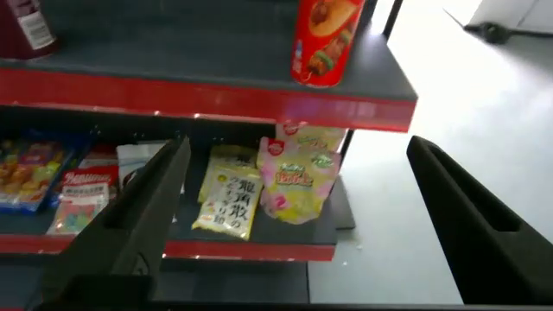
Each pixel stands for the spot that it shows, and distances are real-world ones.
Prompt: how far is it the spot at pixel [28, 27] to the spot at pixel [220, 24]
Answer in a sentence.
Response: The distance separating the spot at pixel [28, 27] and the spot at pixel [220, 24] is roughly 0.238 m.

Prompt: Which of the spot at pixel [117, 140] and the spot at pixel [335, 161] is at the front, depth-wise? Answer in a sentence.
Response: For the spot at pixel [117, 140] versus the spot at pixel [335, 161], closer to the camera is the spot at pixel [335, 161].

Prompt: From the spot at pixel [244, 86], how far is the spot at pixel [290, 281]? Answer in a sentence.
Response: The distance from the spot at pixel [244, 86] to the spot at pixel [290, 281] is 0.847 m.

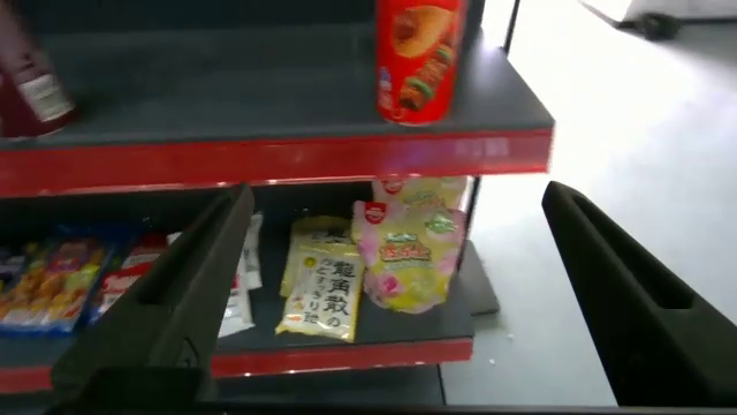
Prompt: how far is it the spot at pixel [63, 204] to the spot at pixel [111, 95]
Answer in a sentence.
Response: The distance separating the spot at pixel [63, 204] and the spot at pixel [111, 95] is roughly 0.519 m.

Prompt: Which of the spot at pixel [603, 194] and the spot at pixel [111, 95] is at the front, depth-wise? Answer in a sentence.
Response: For the spot at pixel [603, 194] versus the spot at pixel [111, 95], closer to the camera is the spot at pixel [111, 95].

Prompt: From the spot at pixel [666, 246], how far is the spot at pixel [447, 266]? Answer in a sentence.
Response: The distance from the spot at pixel [666, 246] to the spot at pixel [447, 266] is 1.414 m.

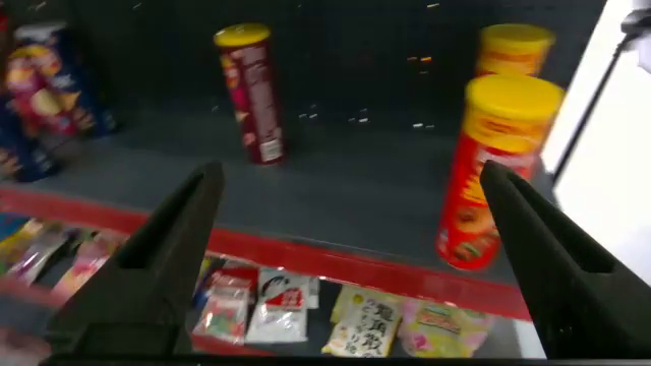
Prompt: how far is it the spot at pixel [379, 92] to the spot at pixel [73, 269]
Answer in a sentence.
Response: The distance separating the spot at pixel [379, 92] and the spot at pixel [73, 269] is roughly 0.938 m.

Prompt: Which of the spot at pixel [60, 129] and the spot at pixel [73, 269] is at the front, depth-wise? Answer in a sentence.
Response: For the spot at pixel [60, 129] versus the spot at pixel [73, 269], closer to the camera is the spot at pixel [60, 129].

Prompt: From the spot at pixel [119, 144], how far is the spot at pixel [257, 350]? Answer in a sentence.
Response: The distance from the spot at pixel [119, 144] to the spot at pixel [257, 350] is 0.510 m.

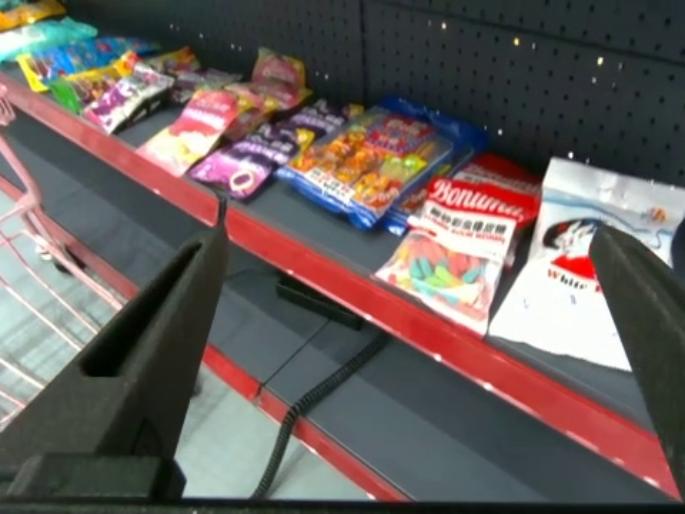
Prompt: how far is it the spot at pixel [425, 244] to the spot at pixel [79, 252]
Answer in a sentence.
Response: The distance separating the spot at pixel [425, 244] and the spot at pixel [79, 252] is roughly 1.039 m.

Prompt: Which of the spot at pixel [581, 236] and the spot at pixel [22, 264] is at the front, depth-wise? Answer in a sentence.
Response: For the spot at pixel [581, 236] versus the spot at pixel [22, 264], closer to the camera is the spot at pixel [581, 236].

Prompt: From the spot at pixel [592, 146], how far is the spot at pixel [39, 350]? Answer in a sentence.
Response: The distance from the spot at pixel [592, 146] to the spot at pixel [39, 350] is 1.174 m.

